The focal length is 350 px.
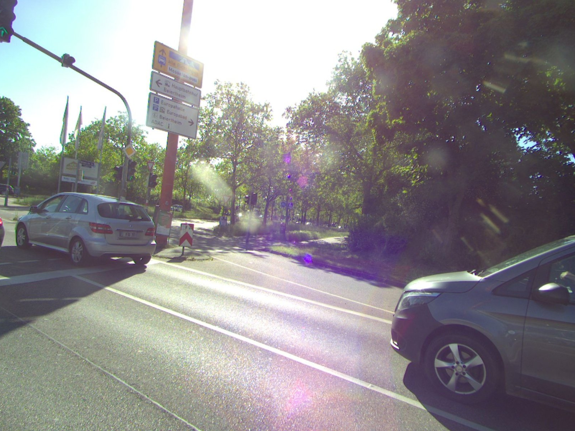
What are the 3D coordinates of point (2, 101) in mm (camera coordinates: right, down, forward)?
(-44396, -17019, 56204)

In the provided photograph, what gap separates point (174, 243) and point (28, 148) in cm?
5476

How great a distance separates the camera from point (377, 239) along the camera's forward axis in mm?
16713

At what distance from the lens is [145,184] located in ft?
237

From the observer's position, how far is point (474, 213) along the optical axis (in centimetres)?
1657

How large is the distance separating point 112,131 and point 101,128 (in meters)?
3.47

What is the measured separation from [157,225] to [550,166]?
38.4ft

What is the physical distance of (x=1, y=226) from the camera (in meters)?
6.51

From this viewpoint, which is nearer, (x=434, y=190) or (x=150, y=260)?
(x=150, y=260)

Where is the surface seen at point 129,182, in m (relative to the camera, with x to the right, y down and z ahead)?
(-6.07, -1.21, 13.77)

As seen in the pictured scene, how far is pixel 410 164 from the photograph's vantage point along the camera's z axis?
16708 millimetres

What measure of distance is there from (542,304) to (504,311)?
32 centimetres

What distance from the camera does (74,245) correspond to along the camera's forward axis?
795cm

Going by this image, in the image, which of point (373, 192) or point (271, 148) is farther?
point (373, 192)

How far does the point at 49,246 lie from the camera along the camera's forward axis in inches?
342

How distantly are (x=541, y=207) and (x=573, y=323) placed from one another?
13.2 meters

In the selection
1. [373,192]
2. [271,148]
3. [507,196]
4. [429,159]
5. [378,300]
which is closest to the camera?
[378,300]

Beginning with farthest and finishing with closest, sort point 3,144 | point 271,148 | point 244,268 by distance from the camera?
point 3,144 > point 271,148 > point 244,268

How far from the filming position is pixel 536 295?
3253 millimetres

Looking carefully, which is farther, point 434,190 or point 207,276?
point 434,190

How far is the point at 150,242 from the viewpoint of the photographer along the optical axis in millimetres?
8520

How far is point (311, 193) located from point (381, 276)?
61.1 ft

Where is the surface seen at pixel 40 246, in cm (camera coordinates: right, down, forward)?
(-615, 75, 888)
